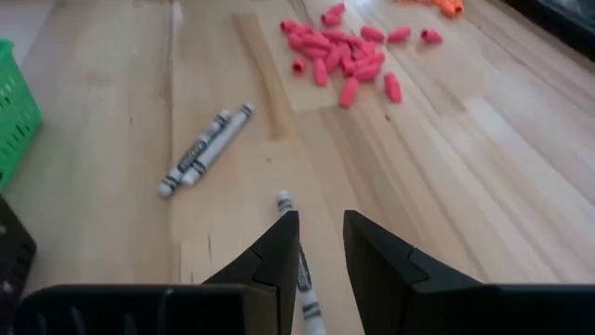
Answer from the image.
Scanning sideways across the image, starting from which edge, right or left, would the green tray at x=19, y=111 turn up later? Right
To put the crayon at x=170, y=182 dead centre, is aiming the camera a bit more to the left the correct fix? Yes
Where, left or right, would the crayon be in a left-right mirrored copy of the picture? Right
